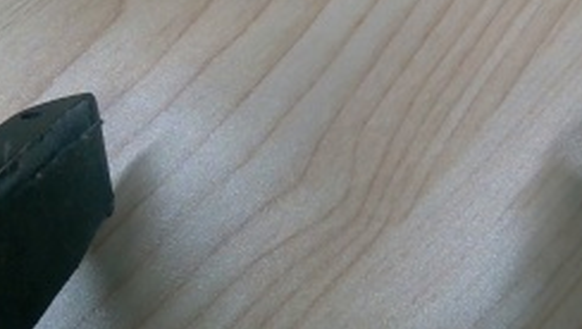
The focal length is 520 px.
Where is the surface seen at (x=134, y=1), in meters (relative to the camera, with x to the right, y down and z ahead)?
(-0.035, -0.037, 0.116)

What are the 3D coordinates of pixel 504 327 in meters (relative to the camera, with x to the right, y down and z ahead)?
(0.037, 0.028, 0.091)

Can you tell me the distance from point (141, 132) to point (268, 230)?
33mm

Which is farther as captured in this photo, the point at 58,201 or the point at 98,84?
the point at 98,84

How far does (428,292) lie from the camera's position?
9.3cm

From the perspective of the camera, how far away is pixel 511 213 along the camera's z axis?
0.317 ft

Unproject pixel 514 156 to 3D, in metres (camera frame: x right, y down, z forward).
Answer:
(0.044, -0.002, 0.100)

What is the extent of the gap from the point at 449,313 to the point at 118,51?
0.085 meters

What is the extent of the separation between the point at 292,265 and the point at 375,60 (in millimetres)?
46

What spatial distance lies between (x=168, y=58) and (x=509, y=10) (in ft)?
0.249

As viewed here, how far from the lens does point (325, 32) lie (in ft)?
0.365

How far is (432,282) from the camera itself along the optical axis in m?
0.094

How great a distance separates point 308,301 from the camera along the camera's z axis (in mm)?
94

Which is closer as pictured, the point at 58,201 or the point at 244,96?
the point at 58,201

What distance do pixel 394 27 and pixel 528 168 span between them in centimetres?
4.1

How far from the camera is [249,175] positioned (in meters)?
0.102

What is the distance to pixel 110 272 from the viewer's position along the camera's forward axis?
0.318 feet

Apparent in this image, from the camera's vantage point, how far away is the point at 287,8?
0.114 metres

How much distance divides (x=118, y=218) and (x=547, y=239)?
0.080 meters

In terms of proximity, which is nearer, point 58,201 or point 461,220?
point 58,201

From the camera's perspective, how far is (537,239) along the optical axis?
0.095m
